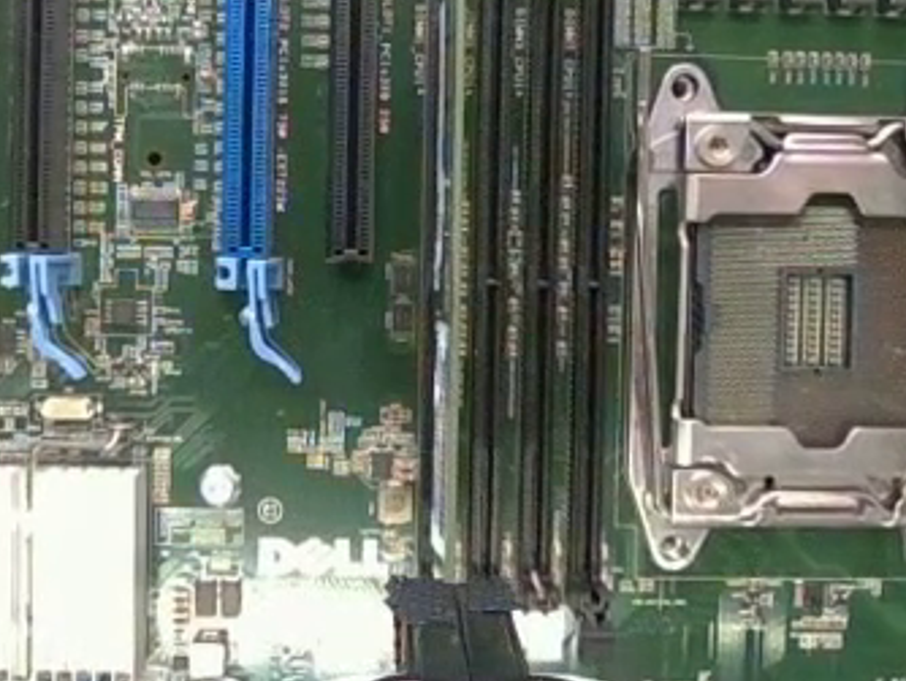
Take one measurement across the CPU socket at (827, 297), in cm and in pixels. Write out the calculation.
Real span ≈ 8.3 cm
Edges: (825, 523), (829, 116)
Apparent span = sqrt((829 - 825)^2 + (523 - 116)^2) = 407 px
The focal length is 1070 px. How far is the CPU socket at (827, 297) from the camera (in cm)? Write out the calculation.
Depth = focal length * real span / apparent span = 1070 * 8.3 / 407 = 21.8 cm
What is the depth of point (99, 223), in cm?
21.6
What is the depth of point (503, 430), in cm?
21.7
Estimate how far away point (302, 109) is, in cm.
21.7
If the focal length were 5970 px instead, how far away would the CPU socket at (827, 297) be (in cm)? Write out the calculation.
Depth = focal length * real span / apparent span = 5970 * 8.3 / 407 = 121.7 cm
